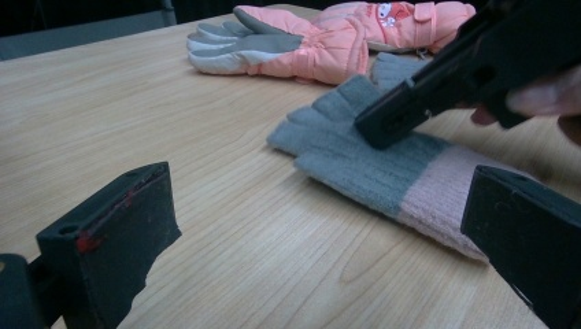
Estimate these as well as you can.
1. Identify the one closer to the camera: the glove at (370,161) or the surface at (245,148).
glove at (370,161)
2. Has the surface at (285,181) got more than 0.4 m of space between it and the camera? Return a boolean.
False
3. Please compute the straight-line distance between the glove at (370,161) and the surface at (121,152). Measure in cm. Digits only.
17.5
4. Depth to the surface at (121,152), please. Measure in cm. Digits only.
21.5
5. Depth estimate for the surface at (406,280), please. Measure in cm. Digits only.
13.7
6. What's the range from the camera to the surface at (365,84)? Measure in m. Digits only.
0.226
